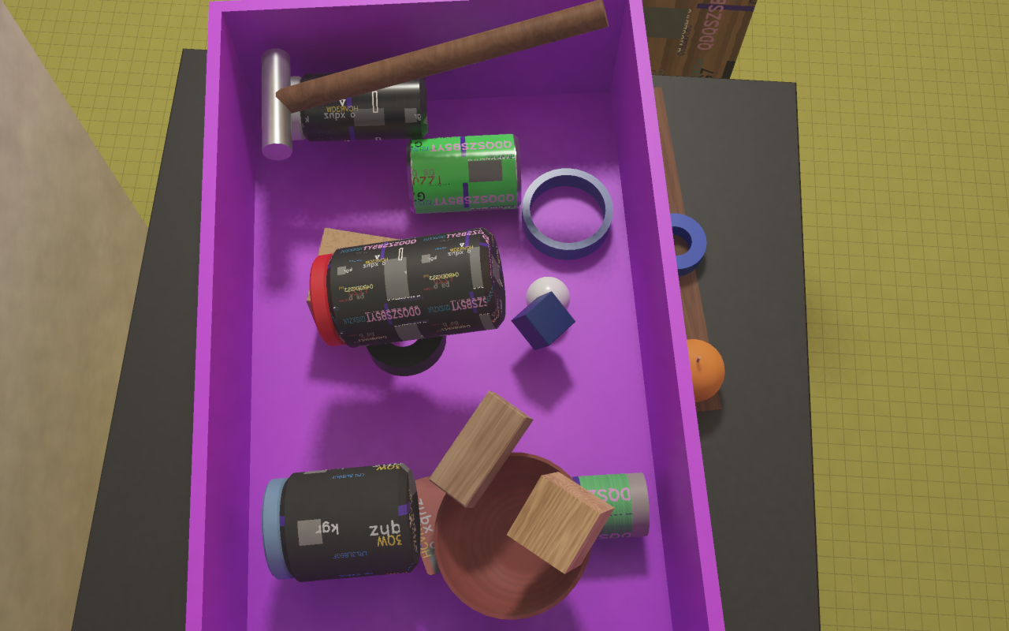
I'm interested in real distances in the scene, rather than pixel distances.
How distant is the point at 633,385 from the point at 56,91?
77.1 cm

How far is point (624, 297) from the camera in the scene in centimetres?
111.9

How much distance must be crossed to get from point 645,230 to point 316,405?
351 mm

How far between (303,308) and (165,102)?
3.213 feet

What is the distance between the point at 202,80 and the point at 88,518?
0.65 metres

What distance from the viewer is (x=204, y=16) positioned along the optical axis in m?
2.00

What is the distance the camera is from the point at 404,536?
89.5cm

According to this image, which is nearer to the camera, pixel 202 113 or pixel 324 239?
pixel 324 239

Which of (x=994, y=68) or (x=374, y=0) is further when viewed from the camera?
(x=994, y=68)

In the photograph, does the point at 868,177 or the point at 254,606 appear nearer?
the point at 254,606

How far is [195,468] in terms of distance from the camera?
88.1 cm

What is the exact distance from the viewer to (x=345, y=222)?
1.15 meters

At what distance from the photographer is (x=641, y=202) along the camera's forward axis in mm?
1043

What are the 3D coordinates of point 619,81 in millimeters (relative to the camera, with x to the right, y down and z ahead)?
(116, -235, 1134)

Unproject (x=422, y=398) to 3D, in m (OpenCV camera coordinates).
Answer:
(-0.078, 0.079, 1.078)

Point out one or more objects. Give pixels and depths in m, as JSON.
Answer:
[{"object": "block", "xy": [543, 321], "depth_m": 1.033}, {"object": "jar", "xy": [342, 523], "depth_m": 0.894}]

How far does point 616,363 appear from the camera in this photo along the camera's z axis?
1.09 metres

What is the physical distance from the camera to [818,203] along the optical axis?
188.0cm
